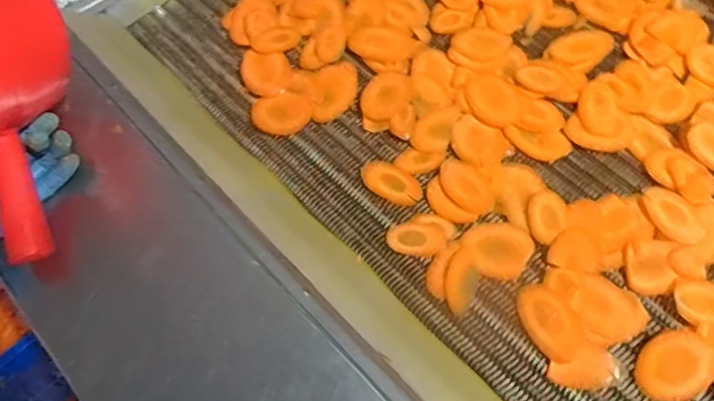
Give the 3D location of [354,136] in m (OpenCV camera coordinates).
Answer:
(-0.002, -0.071, 0.666)

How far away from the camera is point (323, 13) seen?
73.3cm

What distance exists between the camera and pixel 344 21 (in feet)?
2.381

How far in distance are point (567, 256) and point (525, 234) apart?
0.149ft

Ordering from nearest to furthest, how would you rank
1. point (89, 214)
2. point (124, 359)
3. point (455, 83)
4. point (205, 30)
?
point (124, 359), point (89, 214), point (455, 83), point (205, 30)

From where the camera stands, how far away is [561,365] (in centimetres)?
52.9

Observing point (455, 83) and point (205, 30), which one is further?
point (205, 30)

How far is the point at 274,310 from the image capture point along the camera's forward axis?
52.7 cm

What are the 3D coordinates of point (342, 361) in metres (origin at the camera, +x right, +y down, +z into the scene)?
(-0.012, 0.133, 0.504)

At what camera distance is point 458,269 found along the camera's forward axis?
0.584 m

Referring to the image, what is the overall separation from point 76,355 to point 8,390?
2.006ft

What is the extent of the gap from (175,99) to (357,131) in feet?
0.648

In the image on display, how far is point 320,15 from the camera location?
2.400ft

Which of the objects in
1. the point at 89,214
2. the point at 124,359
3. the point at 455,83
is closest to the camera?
the point at 124,359

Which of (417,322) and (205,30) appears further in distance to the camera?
(205,30)

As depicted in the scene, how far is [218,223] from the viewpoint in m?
0.581

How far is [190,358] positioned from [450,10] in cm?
48.5

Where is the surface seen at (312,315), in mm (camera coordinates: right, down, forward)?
(-38, 99, 526)

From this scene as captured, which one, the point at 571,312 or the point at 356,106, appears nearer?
the point at 571,312

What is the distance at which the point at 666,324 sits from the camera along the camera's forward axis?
53.3 cm

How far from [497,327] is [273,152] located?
30.2 centimetres

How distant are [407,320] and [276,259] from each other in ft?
0.436

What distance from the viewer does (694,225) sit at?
0.564 metres
